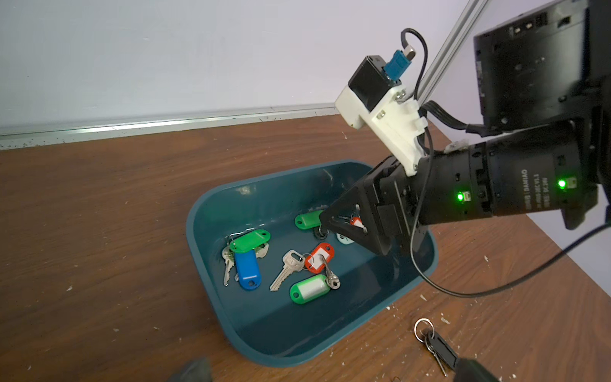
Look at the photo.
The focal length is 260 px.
camera range to the spot at <150, 200>: 31 centimeters.
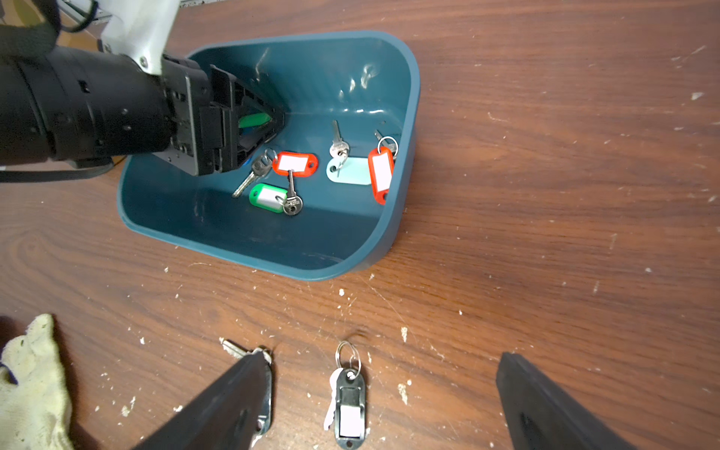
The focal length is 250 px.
camera range to the spot at <317, 225>: 23 centimeters.
